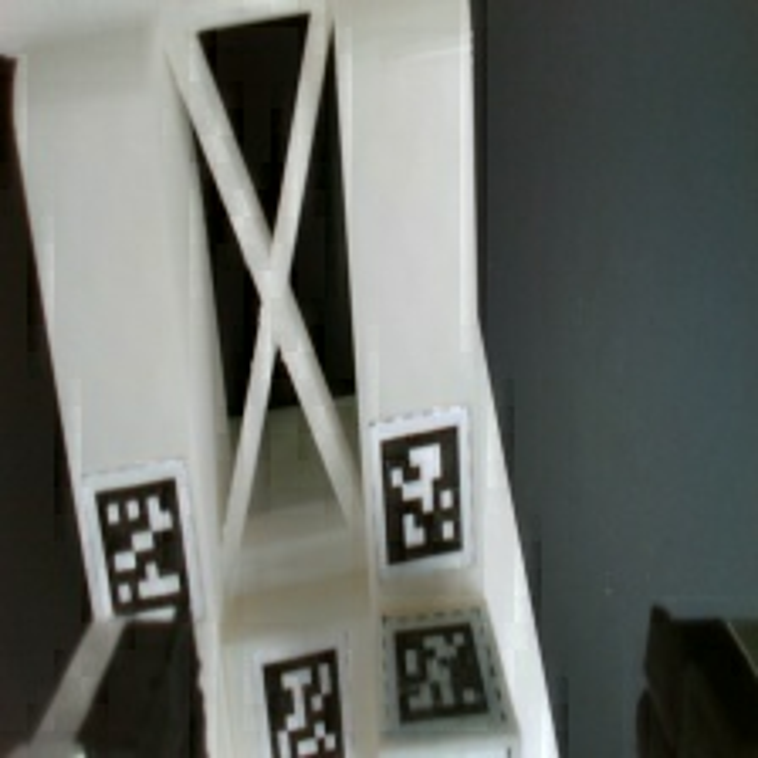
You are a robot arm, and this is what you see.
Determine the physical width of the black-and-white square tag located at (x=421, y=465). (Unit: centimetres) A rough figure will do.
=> 2 cm
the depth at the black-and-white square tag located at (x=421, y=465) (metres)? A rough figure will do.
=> 0.13 m
